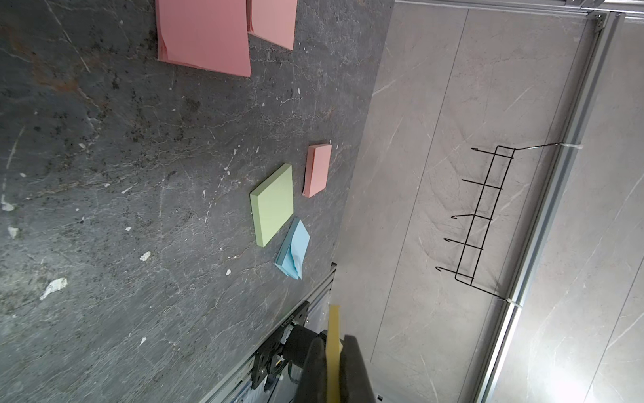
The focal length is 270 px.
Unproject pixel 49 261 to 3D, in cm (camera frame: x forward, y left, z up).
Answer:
(15.1, 14.7, -3.0)

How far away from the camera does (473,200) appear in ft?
2.215

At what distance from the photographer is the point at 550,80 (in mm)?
601

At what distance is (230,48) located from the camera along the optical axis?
0.699ft

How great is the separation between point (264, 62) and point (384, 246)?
61.2 centimetres

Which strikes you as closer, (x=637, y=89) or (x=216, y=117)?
(x=216, y=117)

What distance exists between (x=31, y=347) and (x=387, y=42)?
829 millimetres

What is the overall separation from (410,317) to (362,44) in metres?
0.669

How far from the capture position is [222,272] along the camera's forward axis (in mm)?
296

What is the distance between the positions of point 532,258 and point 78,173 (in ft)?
2.625

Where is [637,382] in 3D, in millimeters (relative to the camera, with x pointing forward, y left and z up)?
(571, -725, -390)

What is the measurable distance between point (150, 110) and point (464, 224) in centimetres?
71.5

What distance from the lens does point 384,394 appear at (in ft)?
1.306

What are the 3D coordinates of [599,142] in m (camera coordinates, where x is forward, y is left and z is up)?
(0.569, -0.627, 0.124)

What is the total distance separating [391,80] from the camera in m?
0.736

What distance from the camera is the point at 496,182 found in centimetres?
65.4

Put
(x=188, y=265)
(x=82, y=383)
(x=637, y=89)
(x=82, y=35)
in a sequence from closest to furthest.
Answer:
(x=82, y=35) → (x=82, y=383) → (x=188, y=265) → (x=637, y=89)

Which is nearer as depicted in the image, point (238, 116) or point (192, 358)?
point (238, 116)

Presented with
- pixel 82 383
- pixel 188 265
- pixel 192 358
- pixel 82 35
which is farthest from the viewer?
pixel 192 358

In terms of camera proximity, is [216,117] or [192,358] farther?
[192,358]

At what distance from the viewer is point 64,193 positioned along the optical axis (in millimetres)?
148

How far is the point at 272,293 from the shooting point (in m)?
0.434

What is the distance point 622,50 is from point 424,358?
83.4 cm
